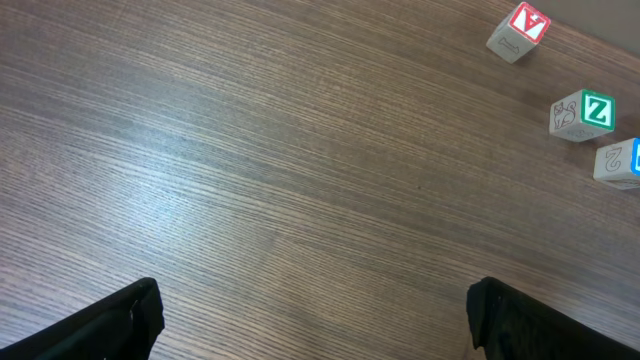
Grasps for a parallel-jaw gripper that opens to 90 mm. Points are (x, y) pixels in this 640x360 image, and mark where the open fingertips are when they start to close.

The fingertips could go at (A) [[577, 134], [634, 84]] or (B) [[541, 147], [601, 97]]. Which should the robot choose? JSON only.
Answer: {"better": "B", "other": "finger_hits_object"}

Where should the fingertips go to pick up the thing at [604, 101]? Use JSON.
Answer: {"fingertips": [[564, 157], [574, 84]]}

